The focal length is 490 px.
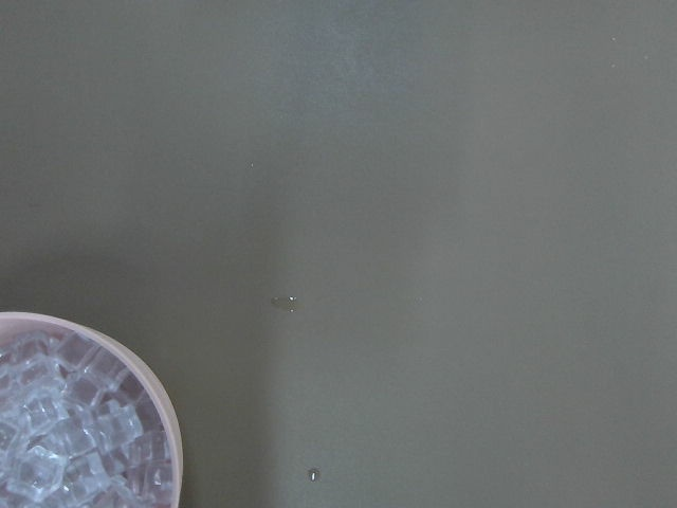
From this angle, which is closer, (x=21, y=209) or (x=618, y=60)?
(x=21, y=209)

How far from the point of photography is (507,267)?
40.3cm

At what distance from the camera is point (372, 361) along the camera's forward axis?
0.392 metres

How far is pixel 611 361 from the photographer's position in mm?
400

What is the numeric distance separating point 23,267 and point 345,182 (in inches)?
10.42

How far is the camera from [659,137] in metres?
0.418

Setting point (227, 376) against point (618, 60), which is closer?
point (227, 376)

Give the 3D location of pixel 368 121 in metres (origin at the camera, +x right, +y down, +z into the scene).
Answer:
(0.024, -0.110, 0.409)

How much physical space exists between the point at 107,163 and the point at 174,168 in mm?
54

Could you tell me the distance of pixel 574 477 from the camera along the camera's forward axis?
0.390 metres

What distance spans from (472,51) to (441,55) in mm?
27

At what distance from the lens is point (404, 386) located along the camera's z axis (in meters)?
0.391

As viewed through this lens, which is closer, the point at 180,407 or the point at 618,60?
the point at 180,407

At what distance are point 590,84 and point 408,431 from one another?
1.083 ft

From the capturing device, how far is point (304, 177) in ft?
1.320

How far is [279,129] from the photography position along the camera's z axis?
0.405 metres

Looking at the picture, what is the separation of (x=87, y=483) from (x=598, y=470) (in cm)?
38.0

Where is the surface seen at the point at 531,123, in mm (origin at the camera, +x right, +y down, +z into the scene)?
(162, -109, 414)

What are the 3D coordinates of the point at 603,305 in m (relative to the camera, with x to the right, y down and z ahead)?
(0.218, 0.044, 0.403)

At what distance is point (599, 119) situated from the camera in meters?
0.417

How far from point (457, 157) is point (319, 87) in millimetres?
129
